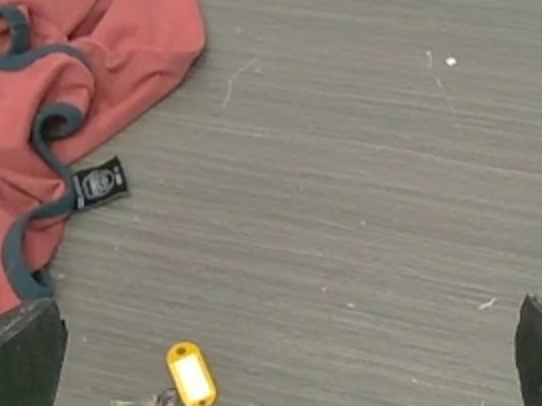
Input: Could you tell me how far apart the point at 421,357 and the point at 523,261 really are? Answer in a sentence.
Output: The 3D distance between the point at 421,357 and the point at 523,261 comes to 10 cm.
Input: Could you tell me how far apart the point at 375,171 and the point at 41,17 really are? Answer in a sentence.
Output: The 3D distance between the point at 375,171 and the point at 41,17 comes to 30 cm.
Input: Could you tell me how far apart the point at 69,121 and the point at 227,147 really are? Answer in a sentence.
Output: The 3D distance between the point at 69,121 and the point at 227,147 comes to 12 cm.
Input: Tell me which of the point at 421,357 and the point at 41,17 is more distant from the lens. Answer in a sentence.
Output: Between the point at 421,357 and the point at 41,17, the object deeper in the scene is the point at 41,17.
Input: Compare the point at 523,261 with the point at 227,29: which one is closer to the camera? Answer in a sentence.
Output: In the comparison between the point at 523,261 and the point at 227,29, the closer to the camera is the point at 523,261.
